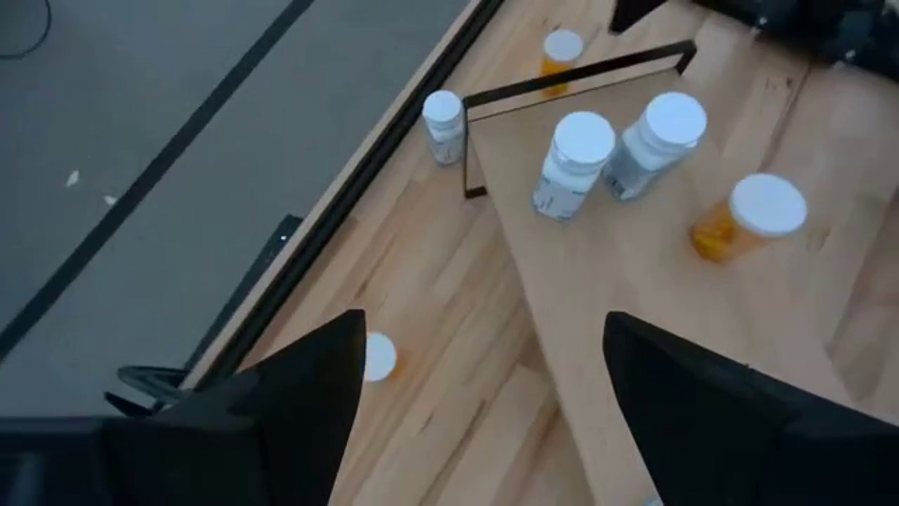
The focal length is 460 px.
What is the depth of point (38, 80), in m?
1.64
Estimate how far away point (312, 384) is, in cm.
7.2
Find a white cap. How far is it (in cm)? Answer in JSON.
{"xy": [769, 211], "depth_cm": 28.8}
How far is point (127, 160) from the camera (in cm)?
152.9
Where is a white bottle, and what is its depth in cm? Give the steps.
Pixel: (582, 146)
Opposite edges: (547, 156), (599, 174)
Apparent size = sqrt((599 - 547)^2 + (174 - 156)^2) = 55 px
Actual size ≈ 3.6 cm
Depth = focal length * actual size / apparent size = 460 * 3.6 / 55 = 30.1 cm
